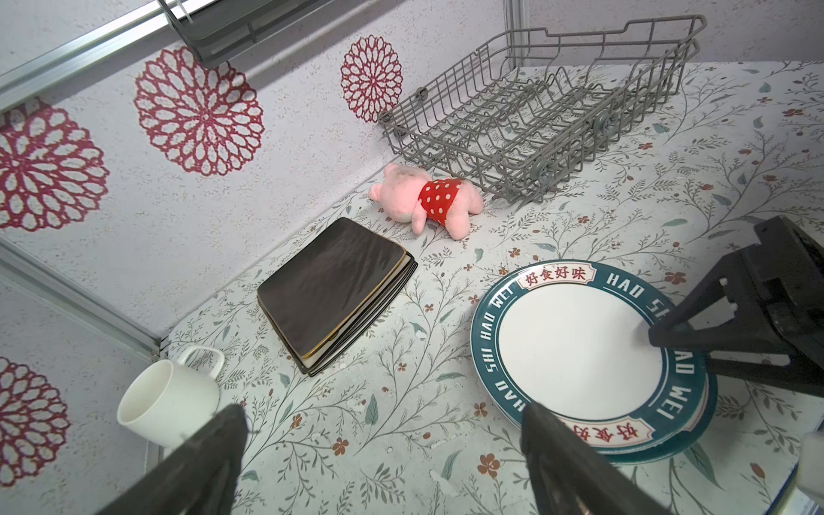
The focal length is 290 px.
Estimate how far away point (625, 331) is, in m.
0.28
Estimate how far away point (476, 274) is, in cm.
42.0
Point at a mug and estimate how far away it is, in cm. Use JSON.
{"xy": [170, 399], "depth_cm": 37.5}
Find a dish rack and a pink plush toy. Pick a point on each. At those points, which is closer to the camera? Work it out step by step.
Dish rack: pixel (499, 125), depth ≈ 65.9 cm
Pink plush toy: pixel (413, 197), depth ≈ 49.8 cm
Comparison: 49.8 < 65.9
Answer: pink plush toy
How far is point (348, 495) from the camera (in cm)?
29.9
